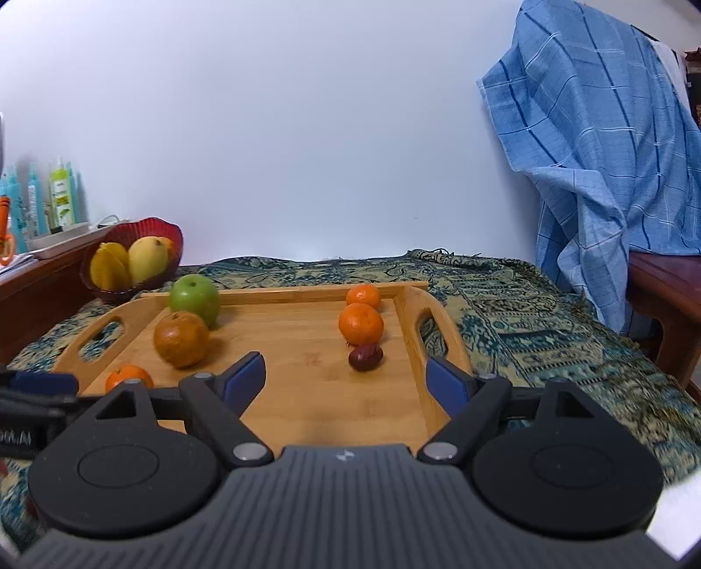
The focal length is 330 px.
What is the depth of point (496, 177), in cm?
65.3
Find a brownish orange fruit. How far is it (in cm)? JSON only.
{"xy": [181, 335], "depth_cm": 25.4}
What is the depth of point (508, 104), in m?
0.558
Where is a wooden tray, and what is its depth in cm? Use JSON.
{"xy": [312, 400], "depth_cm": 23.0}
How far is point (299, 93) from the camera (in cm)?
61.2
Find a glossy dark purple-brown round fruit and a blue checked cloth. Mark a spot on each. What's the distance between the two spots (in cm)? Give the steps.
Glossy dark purple-brown round fruit: pixel (366, 356), depth ~ 25.4 cm
Blue checked cloth: pixel (587, 113), depth ~ 42.7 cm
Offset across the image ~ 57.1 cm
Depth offset = 42.7 - 25.4 = 17.3 cm
Straight-line distance = sqrt(offset across the image**2 + depth offset**2) = sqrt(57.1**2 + 17.3**2) = 59.7 cm
